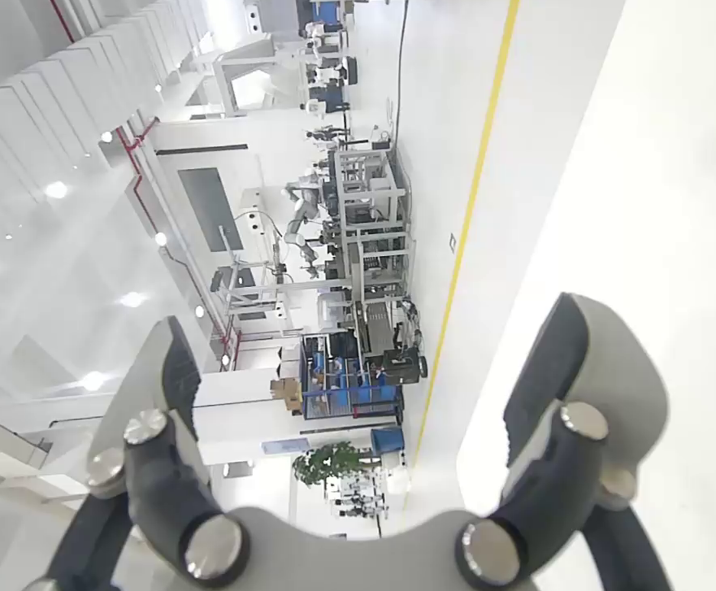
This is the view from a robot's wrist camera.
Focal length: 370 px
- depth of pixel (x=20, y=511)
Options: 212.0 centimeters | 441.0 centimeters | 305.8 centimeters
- 441.0 centimeters
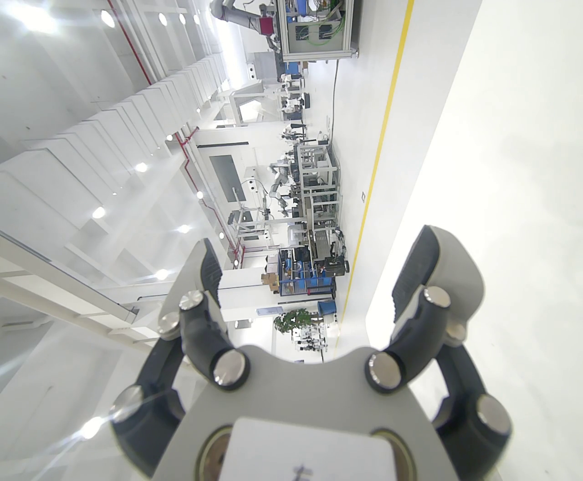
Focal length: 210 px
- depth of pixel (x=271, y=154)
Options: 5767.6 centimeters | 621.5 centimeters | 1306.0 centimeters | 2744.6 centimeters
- 621.5 centimeters
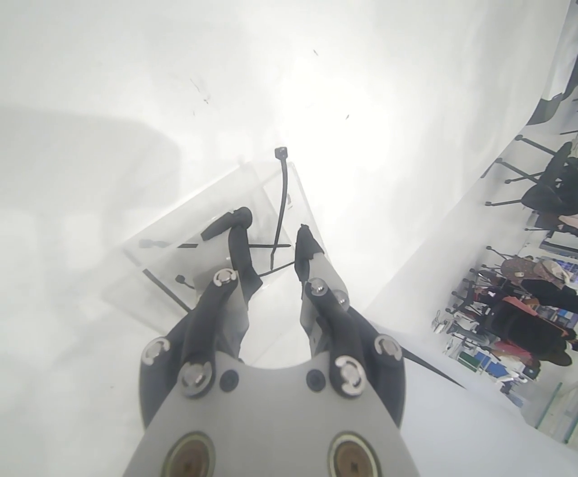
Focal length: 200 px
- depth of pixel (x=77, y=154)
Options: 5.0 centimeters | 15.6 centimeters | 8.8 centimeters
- 8.8 centimeters
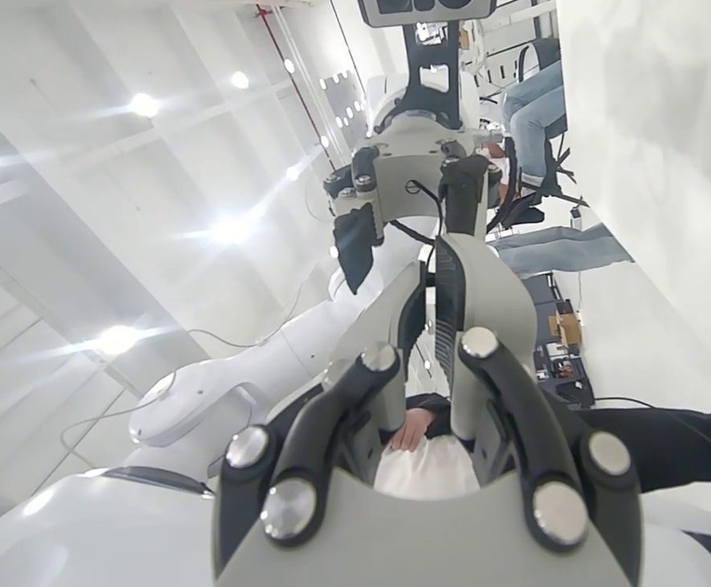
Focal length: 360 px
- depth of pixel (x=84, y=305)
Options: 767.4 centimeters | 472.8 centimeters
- 472.8 centimeters
